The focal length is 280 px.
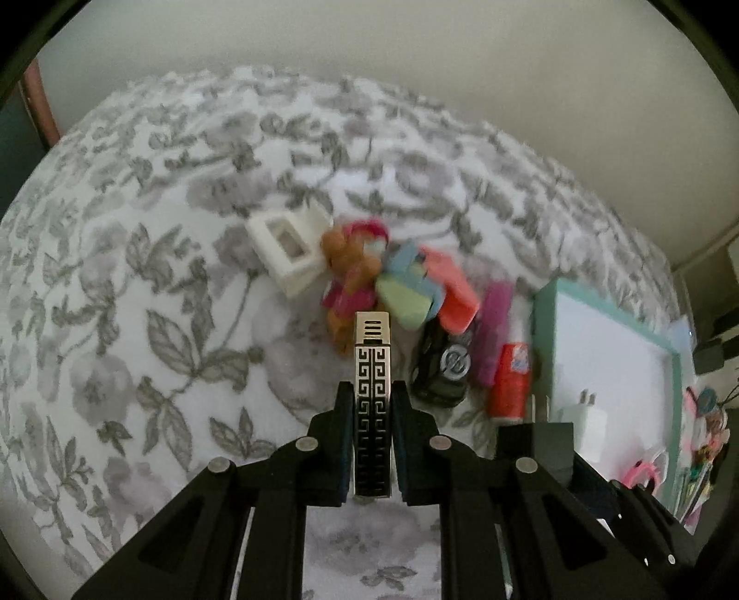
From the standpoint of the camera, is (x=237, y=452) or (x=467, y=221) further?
(x=467, y=221)

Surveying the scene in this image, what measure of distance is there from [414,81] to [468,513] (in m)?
0.483

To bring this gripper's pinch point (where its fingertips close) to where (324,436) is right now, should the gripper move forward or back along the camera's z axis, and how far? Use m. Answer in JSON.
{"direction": "back", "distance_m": 0.038}

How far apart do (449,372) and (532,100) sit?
42.6 cm

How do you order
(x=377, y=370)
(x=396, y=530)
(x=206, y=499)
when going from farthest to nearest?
(x=396, y=530) > (x=377, y=370) > (x=206, y=499)

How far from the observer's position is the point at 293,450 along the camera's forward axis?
8.1 cm

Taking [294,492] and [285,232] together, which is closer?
[294,492]

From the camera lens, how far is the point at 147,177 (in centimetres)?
19.8

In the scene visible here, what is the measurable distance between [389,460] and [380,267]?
9.1 centimetres

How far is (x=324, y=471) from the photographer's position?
77mm

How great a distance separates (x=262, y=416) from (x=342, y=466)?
0.301ft

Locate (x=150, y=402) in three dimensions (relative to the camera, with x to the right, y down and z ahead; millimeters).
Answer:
(-142, 56, 139)

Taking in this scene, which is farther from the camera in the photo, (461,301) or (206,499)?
(461,301)

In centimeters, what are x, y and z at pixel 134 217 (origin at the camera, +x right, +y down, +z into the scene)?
(-21.0, -9.0, 17.8)

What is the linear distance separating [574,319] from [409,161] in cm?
21.1

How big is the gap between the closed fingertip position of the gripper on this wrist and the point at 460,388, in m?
0.057

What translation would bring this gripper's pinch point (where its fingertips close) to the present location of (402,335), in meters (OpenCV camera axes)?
(0.022, -0.023, 0.053)

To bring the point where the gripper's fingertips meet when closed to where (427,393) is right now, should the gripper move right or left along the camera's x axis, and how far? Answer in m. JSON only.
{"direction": "right", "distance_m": 0.034}

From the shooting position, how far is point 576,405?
0.533 feet

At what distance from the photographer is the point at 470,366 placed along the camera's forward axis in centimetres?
17.6

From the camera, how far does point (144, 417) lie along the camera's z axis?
134 millimetres

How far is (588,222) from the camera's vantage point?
27.6cm

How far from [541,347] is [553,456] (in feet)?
0.332

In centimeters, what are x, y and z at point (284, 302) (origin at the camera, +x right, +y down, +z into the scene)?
(-5.4, -0.9, 17.8)

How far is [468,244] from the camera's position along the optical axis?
219mm

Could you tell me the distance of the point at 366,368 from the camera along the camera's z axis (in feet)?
0.392

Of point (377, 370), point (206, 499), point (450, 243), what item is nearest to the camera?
point (206, 499)
